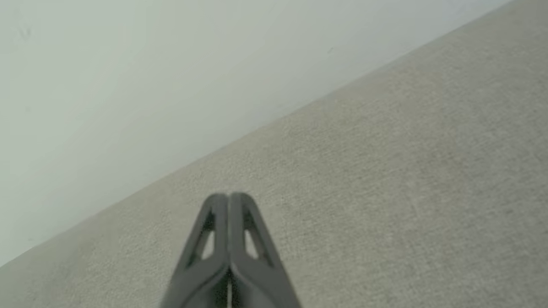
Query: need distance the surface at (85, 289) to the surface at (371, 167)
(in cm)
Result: They're about 30.8 cm apart.
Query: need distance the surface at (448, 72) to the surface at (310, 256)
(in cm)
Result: They're about 21.3 cm apart.
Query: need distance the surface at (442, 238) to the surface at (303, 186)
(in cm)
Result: They're about 12.8 cm apart.
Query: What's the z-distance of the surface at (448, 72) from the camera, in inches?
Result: Somewhere near 15.1 in.
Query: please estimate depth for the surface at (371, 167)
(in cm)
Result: I'd estimate 32.6 cm.
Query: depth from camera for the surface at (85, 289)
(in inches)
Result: Close to 15.9 in.
